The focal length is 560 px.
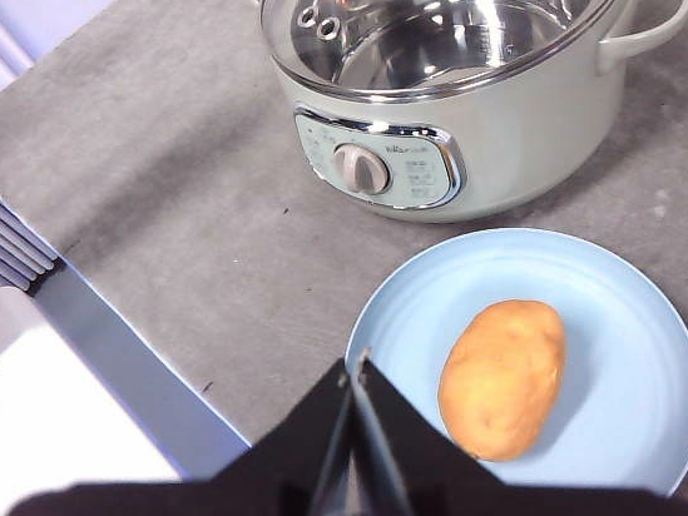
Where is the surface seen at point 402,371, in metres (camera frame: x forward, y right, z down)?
(0.369, 0.039, 0.074)

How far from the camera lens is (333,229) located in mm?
454

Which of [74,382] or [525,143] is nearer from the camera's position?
[525,143]

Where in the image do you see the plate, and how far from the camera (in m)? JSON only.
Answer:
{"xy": [644, 342], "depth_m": 0.332}

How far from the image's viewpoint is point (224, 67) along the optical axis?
617 millimetres

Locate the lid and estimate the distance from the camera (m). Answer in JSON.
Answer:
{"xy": [431, 21], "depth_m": 0.464}

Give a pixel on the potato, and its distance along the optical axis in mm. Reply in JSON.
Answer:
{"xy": [503, 380], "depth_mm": 288}

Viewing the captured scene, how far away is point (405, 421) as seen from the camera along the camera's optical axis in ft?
0.320

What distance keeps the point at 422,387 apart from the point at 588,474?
0.104 m

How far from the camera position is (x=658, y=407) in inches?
12.34

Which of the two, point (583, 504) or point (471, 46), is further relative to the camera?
point (471, 46)

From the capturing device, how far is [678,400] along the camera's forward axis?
1.007 ft

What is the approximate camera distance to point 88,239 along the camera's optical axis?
1.729ft

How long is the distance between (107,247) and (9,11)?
1.022 m

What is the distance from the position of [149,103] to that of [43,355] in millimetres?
292

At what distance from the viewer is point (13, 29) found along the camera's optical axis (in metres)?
1.257

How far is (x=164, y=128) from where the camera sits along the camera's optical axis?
0.587m

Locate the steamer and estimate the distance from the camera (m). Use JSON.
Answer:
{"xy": [531, 140], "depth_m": 0.343}

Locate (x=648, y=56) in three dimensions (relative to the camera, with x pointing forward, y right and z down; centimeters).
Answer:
(45.8, 24.7, -16.3)

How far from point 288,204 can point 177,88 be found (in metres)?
0.236

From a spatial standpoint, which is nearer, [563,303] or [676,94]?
[563,303]
